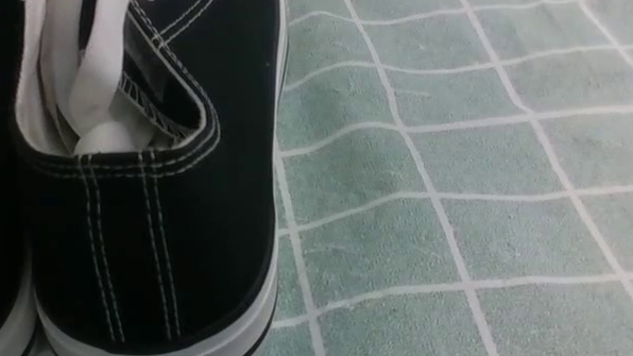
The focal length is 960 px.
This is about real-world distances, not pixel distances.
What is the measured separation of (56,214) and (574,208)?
0.175 m

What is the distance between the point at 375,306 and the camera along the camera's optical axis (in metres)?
0.290

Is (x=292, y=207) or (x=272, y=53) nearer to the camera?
(x=272, y=53)

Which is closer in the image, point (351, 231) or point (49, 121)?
point (49, 121)

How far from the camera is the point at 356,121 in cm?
36.2

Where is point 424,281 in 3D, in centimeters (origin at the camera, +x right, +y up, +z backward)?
(3.3, -3.2, -29.7)

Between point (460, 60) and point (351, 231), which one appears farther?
point (460, 60)

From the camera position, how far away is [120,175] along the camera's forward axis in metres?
0.213

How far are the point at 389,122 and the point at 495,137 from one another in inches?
1.52

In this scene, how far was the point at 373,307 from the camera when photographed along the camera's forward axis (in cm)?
28.9

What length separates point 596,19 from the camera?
408 mm

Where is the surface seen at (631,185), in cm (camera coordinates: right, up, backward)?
(10.3, -0.3, -32.7)

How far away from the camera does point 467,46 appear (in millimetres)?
398

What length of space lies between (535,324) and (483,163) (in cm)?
7.5

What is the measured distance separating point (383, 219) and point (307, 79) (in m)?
0.088

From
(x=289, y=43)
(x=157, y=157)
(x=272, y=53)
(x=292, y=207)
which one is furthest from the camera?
(x=289, y=43)

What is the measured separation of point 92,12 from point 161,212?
0.173 ft

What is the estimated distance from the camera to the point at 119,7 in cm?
22.9

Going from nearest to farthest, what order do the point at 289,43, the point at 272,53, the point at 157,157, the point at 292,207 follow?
1. the point at 157,157
2. the point at 272,53
3. the point at 292,207
4. the point at 289,43

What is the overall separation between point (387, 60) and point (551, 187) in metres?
0.096

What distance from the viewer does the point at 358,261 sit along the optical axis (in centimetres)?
30.5

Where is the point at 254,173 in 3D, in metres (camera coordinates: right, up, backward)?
(-0.016, 0.001, -0.241)

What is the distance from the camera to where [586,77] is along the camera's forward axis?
0.377 m
